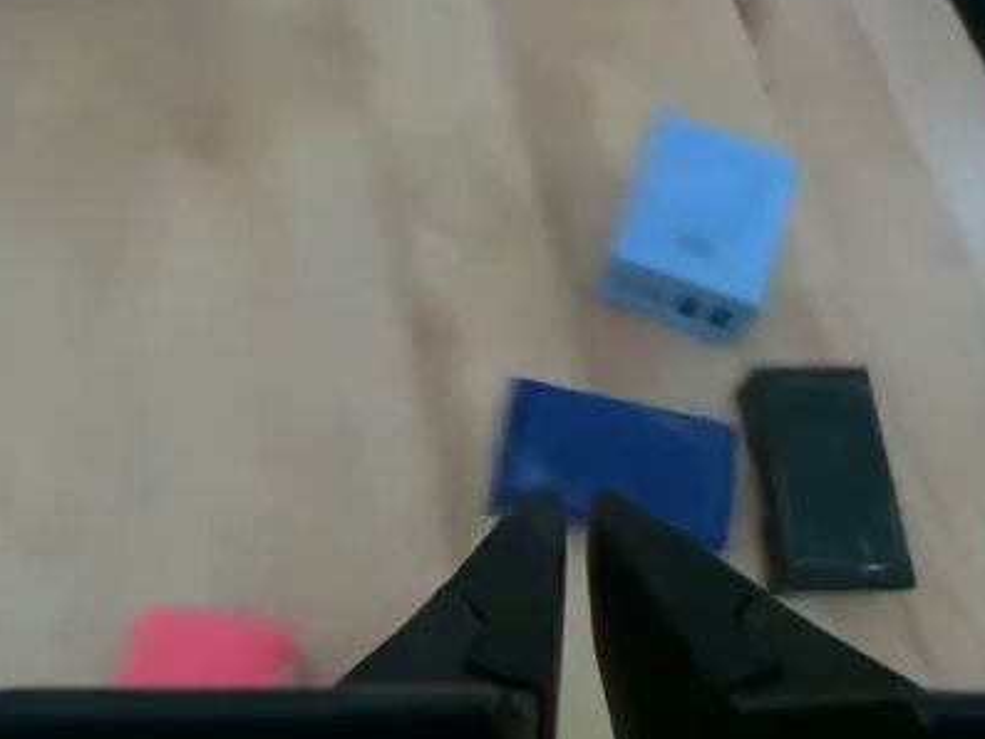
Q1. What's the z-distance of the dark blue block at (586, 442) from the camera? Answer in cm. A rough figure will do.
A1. That's 21 cm.

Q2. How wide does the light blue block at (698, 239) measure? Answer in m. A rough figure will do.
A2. About 0.04 m.

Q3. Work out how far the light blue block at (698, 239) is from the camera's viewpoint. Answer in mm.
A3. 225 mm or so.

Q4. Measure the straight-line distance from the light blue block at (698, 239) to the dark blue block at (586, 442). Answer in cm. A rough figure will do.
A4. I'd say 7 cm.

